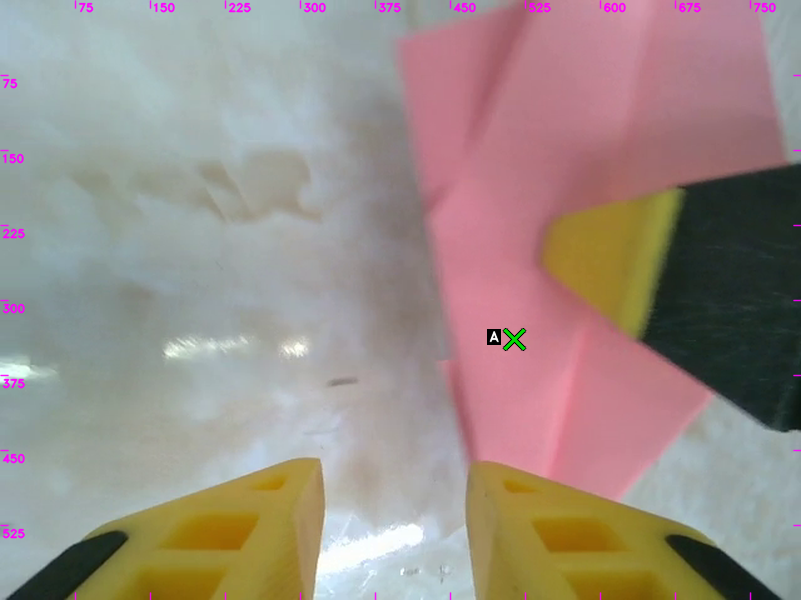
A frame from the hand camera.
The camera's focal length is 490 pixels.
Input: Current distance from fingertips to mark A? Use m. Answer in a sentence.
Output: From the end effector fingertips to mark A it is 0.065 m.
